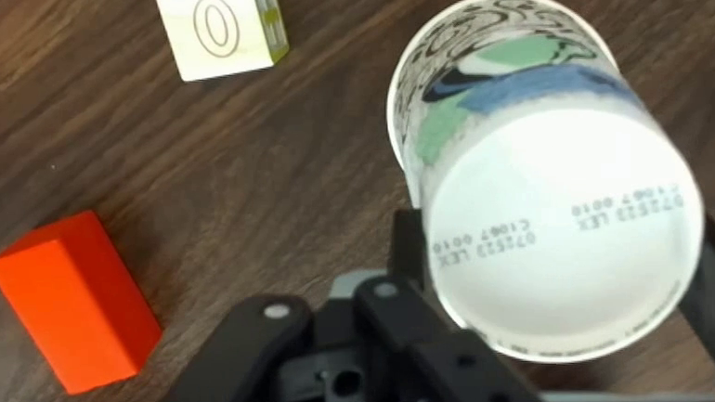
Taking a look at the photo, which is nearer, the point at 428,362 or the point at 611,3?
the point at 428,362

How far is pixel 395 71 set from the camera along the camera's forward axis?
0.807 feet

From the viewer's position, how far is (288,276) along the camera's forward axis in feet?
0.92

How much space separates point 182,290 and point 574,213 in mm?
185

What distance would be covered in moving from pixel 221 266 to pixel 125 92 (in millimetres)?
76

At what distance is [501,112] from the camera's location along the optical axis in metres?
0.14

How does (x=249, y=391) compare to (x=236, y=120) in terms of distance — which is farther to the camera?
(x=236, y=120)

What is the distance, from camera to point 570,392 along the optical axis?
29.0 cm

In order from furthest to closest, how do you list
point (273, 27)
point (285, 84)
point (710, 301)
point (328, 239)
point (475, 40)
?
point (328, 239)
point (285, 84)
point (273, 27)
point (475, 40)
point (710, 301)

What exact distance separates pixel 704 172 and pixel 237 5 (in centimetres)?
18.1

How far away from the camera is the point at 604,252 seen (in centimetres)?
14.8

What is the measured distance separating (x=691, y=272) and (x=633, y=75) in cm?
11.7

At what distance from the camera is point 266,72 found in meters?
0.25

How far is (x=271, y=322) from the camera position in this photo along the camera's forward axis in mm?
111

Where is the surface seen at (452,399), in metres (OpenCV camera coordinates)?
(0.012, 0.026, 0.089)

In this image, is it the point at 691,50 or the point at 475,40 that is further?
the point at 691,50

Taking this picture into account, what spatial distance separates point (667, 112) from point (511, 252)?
0.13m

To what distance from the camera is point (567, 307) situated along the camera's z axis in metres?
0.15

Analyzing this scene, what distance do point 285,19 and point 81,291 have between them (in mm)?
122

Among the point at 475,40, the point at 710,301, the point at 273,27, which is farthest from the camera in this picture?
the point at 273,27

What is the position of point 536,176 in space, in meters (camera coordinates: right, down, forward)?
(0.038, -0.005, 0.143)

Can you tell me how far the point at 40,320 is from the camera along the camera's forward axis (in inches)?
10.35

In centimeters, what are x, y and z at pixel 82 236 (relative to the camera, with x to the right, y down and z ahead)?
(-10.0, 1.2, 26.4)
